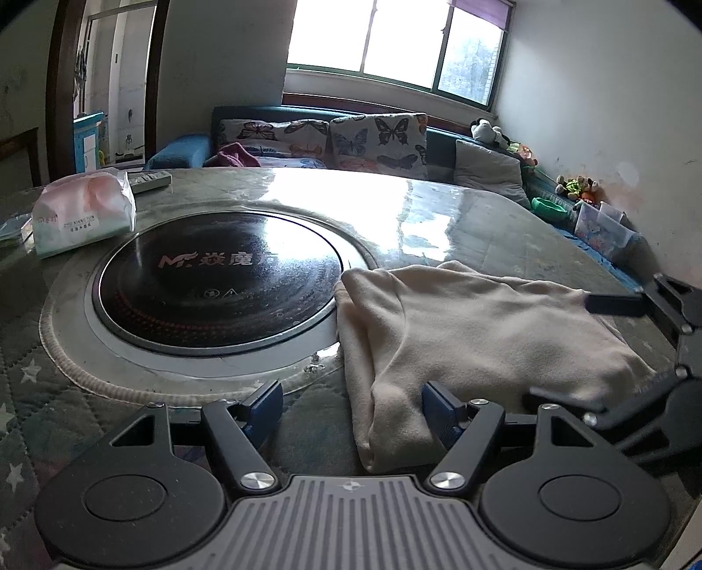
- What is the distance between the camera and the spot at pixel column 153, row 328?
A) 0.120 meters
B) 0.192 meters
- B)
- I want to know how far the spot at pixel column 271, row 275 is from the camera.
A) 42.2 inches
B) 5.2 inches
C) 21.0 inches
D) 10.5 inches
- D)
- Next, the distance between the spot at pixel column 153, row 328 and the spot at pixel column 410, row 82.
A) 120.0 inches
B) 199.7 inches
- A)
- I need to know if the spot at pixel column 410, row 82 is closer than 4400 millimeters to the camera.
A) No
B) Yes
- B)
